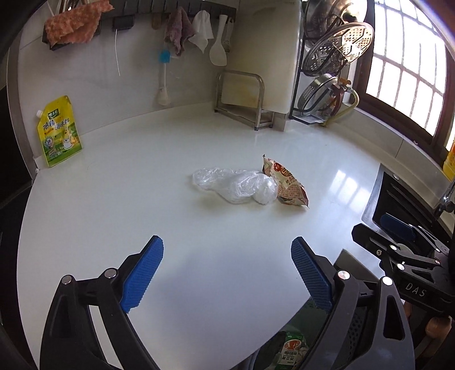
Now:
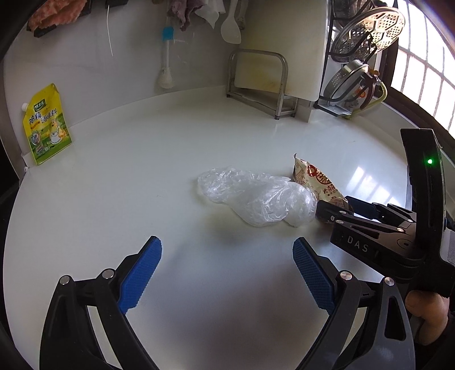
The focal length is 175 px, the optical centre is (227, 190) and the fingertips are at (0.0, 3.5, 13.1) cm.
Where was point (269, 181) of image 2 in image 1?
[242, 173]
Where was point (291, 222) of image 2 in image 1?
[259, 200]
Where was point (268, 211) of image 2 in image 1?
[241, 190]
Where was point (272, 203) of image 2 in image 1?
[243, 184]
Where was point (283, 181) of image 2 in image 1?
[252, 172]
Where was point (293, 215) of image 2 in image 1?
[259, 194]
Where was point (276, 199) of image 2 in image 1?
[246, 182]
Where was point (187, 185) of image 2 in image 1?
[184, 179]
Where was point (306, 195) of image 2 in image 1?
[268, 181]
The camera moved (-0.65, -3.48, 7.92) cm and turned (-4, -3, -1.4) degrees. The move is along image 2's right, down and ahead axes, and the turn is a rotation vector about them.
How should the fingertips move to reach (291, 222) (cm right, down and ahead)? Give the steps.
Match in image 1: (259, 200)
Lens distortion: small
With the camera's turn undone = (259, 200) rotated by (4, 3, 1.4) degrees = (268, 189)
Disparity in y = 189 - 222 = -33 px
Pixels from centre = 189 - 190 = -1 px
Depth = (focal length × move down - pixels from centre × move ahead) / disparity = (175 × (-3.48) - (-1) × 7.92) / (-33) = (-609 - (-7.92)) / (-33) = -601.08 / (-33) = 18.2 cm
Right of the camera ≈ 7.1 cm
Down from the camera ≈ 3.5 cm
From the fingertips = (right, down, depth) - fingertips = (7.1, 3.5, 18.2) - (0.0, 3.5, 13.1) = (7.1, 0.0, 5.1) cm
Between the fingers? no
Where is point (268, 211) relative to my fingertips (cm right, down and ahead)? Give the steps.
Match in image 1: (241, 190)
Lens distortion: small
With the camera's turn undone = (241, 190) rotated by (4, 3, 1.4) degrees = (250, 178)
Disparity in y = 178 - 211 = -33 px
Pixels from centre = 178 - 190 = -12 px
Depth = (focal length × move down - pixels from centre × move ahead) / disparity = (175 × (-3.48) - (-12) × 7.92) / (-33) = (-609 - (-95.04)) / (-33) = -513.96 / (-33) = 15.6 cm
Right of the camera = (x - centre x) × depth / focal length = (268 - 227) × 15.6 / 175 = 3.7 cm
Down from the camera = (y - centre y) × depth / focal length = (211 - 190) × 15.6 / 175 = 1.9 cm
From the fingertips = (right, down, depth) - fingertips = (3.7, 1.9, 15.6) - (0.0, 3.5, 13.1) = (3.7, -1.6, 2.5) cm
Between the fingers? no
